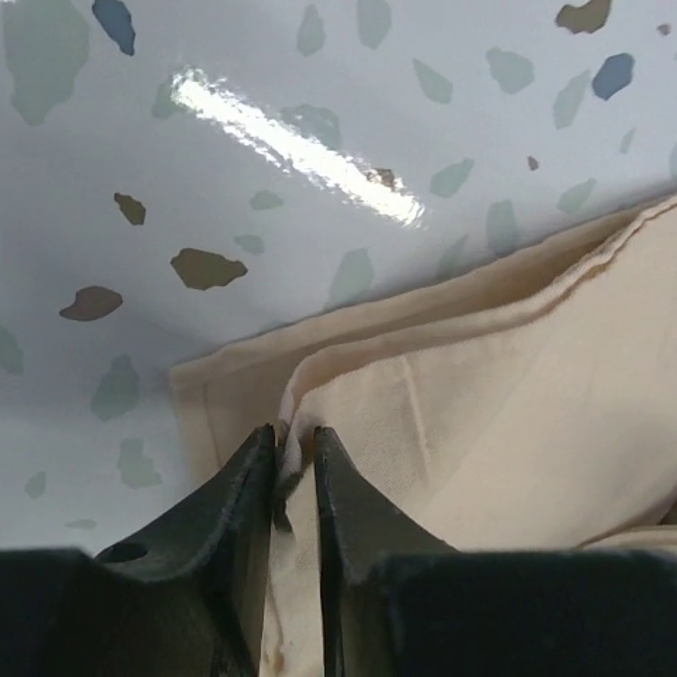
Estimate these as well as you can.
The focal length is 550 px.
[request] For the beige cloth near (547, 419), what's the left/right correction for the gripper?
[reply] 9.6 cm to the right
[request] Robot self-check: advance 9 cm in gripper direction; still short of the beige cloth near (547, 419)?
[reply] No
